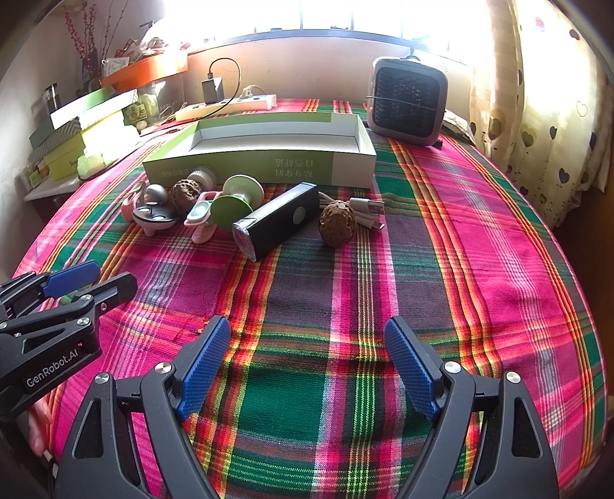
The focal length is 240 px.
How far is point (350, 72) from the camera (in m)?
0.490
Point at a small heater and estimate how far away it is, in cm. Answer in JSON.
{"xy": [408, 92], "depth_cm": 24.4}
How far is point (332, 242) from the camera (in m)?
0.148
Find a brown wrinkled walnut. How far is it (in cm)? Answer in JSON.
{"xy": [337, 222], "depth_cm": 14.0}
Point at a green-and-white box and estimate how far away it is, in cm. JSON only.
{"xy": [284, 151], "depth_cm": 18.5}
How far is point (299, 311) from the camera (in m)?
0.127
